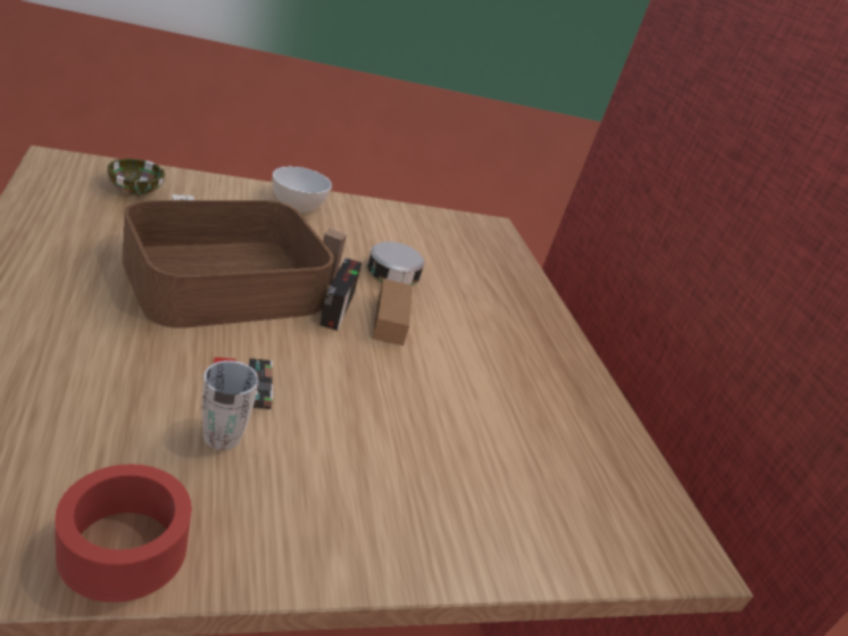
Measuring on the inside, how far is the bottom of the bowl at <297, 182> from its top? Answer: 47 mm
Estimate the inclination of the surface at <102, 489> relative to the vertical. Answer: 1°
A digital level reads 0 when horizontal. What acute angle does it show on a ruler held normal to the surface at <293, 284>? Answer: 0°
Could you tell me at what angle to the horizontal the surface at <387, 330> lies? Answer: 90°
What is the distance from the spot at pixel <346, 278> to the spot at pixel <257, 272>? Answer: 127 mm
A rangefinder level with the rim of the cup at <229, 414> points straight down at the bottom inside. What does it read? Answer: 77 mm
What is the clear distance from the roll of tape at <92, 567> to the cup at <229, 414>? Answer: 82 mm
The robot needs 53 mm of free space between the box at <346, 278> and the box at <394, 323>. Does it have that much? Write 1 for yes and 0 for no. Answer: 0
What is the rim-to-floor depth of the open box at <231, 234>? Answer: 69 mm
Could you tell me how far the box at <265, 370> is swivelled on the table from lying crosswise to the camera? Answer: 80°
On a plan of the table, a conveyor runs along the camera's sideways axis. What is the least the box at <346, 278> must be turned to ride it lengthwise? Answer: 82°
